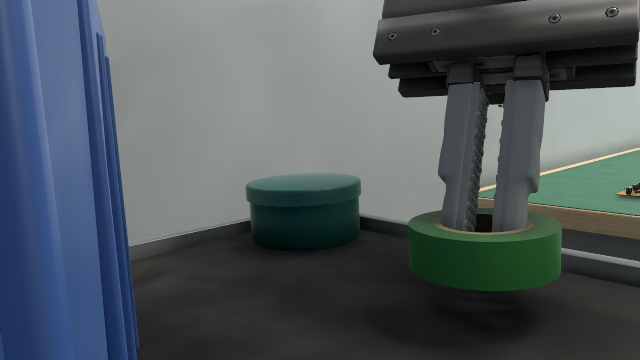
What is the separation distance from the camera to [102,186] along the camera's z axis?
2.94 inches

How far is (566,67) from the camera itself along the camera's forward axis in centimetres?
23.8

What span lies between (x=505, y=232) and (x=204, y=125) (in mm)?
567

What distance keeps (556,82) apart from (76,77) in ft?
0.775

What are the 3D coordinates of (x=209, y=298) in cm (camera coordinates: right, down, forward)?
(-5.5, 5.9, 26.5)

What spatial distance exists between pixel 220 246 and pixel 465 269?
201 millimetres

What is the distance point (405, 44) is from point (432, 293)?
4.69 inches

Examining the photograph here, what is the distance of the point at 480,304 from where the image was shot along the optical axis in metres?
0.241

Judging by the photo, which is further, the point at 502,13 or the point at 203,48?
the point at 203,48

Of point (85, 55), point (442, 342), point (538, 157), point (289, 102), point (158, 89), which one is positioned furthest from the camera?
point (289, 102)

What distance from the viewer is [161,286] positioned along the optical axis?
0.287 metres

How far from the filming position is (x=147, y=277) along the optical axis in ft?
0.994

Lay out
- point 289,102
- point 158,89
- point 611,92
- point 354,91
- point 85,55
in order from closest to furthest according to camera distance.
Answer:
point 85,55 < point 158,89 < point 289,102 < point 354,91 < point 611,92

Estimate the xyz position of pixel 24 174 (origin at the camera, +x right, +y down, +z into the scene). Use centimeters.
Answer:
(-1.1, 0.0, 1.9)

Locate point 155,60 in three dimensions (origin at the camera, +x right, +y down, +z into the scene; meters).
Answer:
(-0.206, -0.150, 0.668)

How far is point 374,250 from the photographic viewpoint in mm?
334

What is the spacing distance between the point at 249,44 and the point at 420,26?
1.775 feet

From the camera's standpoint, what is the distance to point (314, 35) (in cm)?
83.2

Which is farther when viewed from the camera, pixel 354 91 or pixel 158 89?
pixel 354 91

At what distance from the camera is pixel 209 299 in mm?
264

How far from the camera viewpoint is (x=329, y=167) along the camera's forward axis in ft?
2.872

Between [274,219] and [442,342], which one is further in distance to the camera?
[274,219]

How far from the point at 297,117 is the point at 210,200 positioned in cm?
19.2
